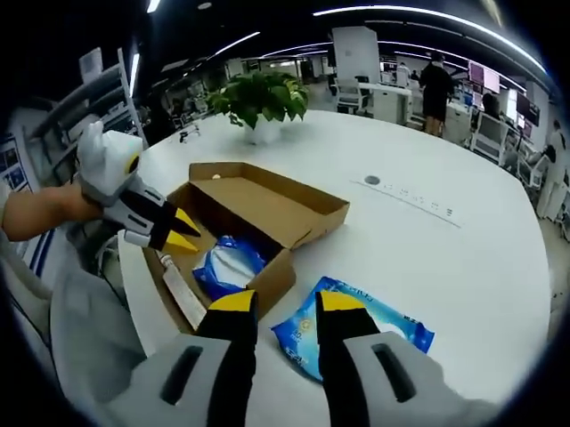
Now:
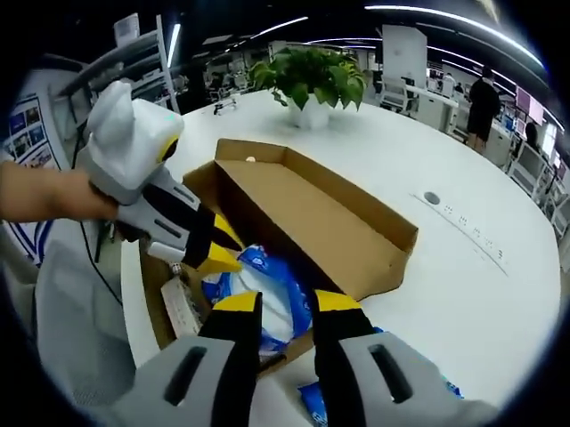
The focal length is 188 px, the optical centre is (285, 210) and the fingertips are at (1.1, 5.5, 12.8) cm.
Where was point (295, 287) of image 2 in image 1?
[256, 254]
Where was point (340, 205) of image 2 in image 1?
[290, 199]
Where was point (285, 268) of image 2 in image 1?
[248, 244]
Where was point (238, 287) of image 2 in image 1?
[218, 263]
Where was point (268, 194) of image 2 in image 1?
[231, 198]
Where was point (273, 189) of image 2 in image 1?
[235, 194]
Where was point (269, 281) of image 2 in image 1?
[236, 254]
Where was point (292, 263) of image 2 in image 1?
[252, 239]
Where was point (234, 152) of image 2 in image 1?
[203, 173]
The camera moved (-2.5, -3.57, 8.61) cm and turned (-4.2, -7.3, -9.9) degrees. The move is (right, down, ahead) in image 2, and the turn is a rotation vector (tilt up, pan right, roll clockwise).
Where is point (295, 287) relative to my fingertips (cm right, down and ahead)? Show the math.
In image 1: (256, 254)
Lens distortion: small
Without the rotation = (256, 254) rotated by (4.2, 7.3, 9.9) degrees = (275, 236)
Shift in y = 236 − 287 = -51 px
Pixels from centre = 236 − 210 = 26 px
Depth = (focal length × move down − pixels from centre × move ahead) / shift = (188 × (-3.57) − 26 × 8.61) / (-51) = (-671.16 − 223.86) / (-51) = -895.02 / (-51) = 17.5 cm
Right of the camera ≈ 1.0 cm
Down from the camera ≈ 7.6 cm
From the fingertips = (right, down, depth) − fingertips = (1.0, 7.6, 17.5) − (1.1, 5.5, 12.8) = (-0.1, 2.1, 4.7) cm
Would closing now pinch that exact spot? no
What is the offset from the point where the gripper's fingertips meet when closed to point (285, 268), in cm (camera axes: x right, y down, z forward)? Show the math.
In image 1: (248, 244)
Lens distortion: small
Without the rotation = (248, 244) rotated by (4.2, 7.3, 9.9) degrees = (269, 225)
Shift in y = 225 − 268 = -43 px
Pixels from centre = 225 − 210 = 15 px
Depth = (focal length × move down − pixels from centre × move ahead) / shift = (188 × (-3.57) − 15 × 8.61) / (-43) = (-671.16 − 129.15) / (-43) = -800.31 / (-43) = 18.6 cm
Right of the camera ≈ 0.0 cm
Down from the camera ≈ 6.0 cm
From the fingertips = (right, down, depth) − fingertips = (0.0, 6.0, 18.6) − (1.1, 5.5, 12.8) = (-1.1, 0.5, 5.8) cm
Would closing now pinch that exact spot? no
